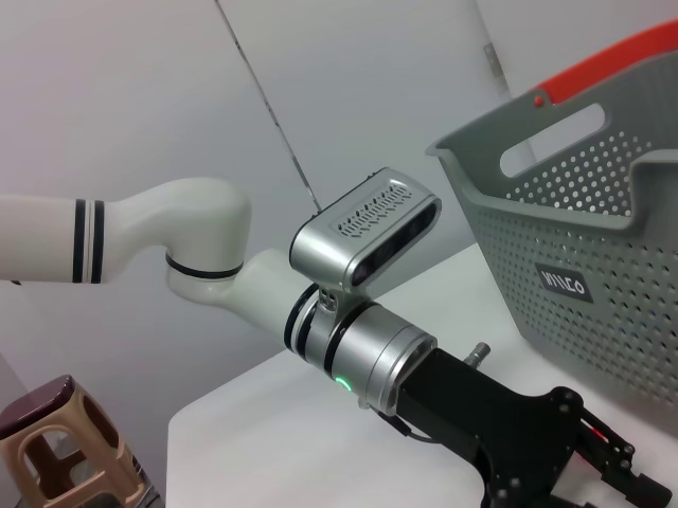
Which is the far one, the spot at pixel (335, 303) or the spot at pixel (28, 360)? Answer: The spot at pixel (28, 360).
Is the spot at pixel (428, 137) more distant from the camera than 100 centimetres? Answer: No.
Quick one: depth of the spot at pixel (220, 395), in cm? No need to be exact. Answer: 79 centimetres.
Say whether the spot at pixel (386, 278) sits closer to the lens than the spot at pixel (513, 180) does. Answer: No.
